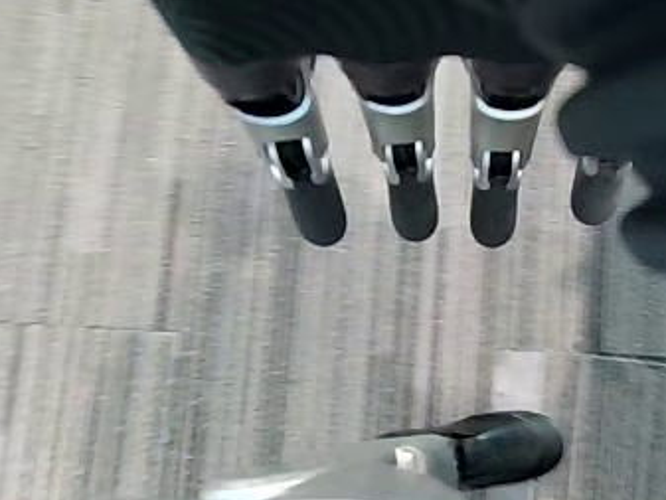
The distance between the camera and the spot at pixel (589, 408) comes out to 503mm.
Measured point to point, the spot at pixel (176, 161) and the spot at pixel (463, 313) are 329mm apart.
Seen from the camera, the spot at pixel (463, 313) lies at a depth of 551mm.
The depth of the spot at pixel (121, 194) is 669mm.
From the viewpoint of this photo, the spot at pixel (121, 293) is 655mm away.
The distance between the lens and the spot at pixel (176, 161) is 659mm.
